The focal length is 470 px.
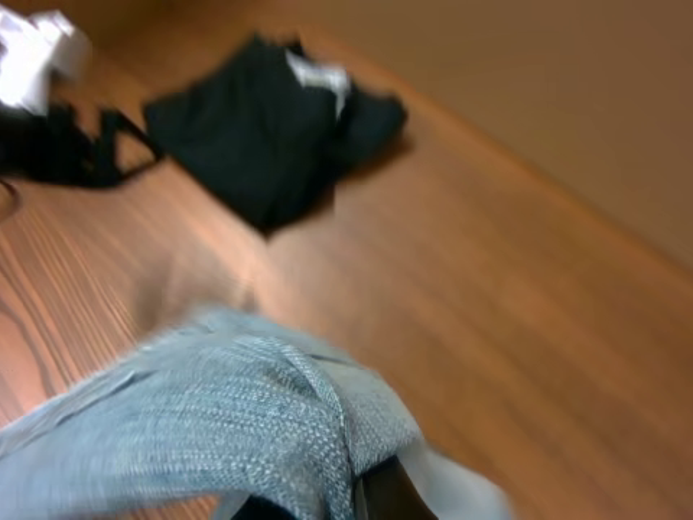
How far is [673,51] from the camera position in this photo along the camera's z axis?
0.397 m

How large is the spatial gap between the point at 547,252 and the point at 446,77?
0.871 ft

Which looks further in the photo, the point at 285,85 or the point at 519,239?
the point at 285,85

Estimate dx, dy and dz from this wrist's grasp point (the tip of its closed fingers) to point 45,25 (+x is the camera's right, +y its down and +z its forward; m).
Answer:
(-0.231, -0.216, 0.260)

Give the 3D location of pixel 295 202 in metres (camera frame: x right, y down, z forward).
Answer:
(-0.063, -0.070, 0.576)

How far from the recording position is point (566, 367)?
0.514 meters

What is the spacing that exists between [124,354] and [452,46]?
0.540 meters

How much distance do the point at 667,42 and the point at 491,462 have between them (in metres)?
0.417

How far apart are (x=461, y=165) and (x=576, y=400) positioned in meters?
0.323

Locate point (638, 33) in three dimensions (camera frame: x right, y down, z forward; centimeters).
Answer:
(25.5, -19.7, 40.6)

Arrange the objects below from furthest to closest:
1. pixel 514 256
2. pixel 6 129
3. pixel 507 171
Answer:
pixel 507 171
pixel 514 256
pixel 6 129

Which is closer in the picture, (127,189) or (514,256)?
(514,256)

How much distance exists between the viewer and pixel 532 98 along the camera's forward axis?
546 mm

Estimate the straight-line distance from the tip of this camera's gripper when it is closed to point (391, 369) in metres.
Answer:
0.436

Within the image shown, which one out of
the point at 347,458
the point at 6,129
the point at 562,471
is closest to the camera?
the point at 347,458

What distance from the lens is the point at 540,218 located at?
596 mm

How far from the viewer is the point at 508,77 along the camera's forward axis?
0.547m

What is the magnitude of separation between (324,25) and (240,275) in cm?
44.2

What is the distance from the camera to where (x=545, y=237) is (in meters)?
0.584

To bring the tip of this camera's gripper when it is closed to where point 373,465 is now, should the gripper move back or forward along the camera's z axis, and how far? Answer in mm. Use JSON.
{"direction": "back", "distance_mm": 27}

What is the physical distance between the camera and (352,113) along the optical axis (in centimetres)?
63.6

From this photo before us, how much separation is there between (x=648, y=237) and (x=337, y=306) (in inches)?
15.12

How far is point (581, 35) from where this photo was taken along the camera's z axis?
1.465ft

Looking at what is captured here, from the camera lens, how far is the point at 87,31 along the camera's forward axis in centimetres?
75.6

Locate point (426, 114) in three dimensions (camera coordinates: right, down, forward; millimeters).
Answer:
(116, -210, 677)

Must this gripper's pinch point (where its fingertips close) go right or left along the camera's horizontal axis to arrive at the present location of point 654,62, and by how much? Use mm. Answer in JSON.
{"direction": "right", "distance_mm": 276}

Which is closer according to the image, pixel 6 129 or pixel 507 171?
pixel 6 129
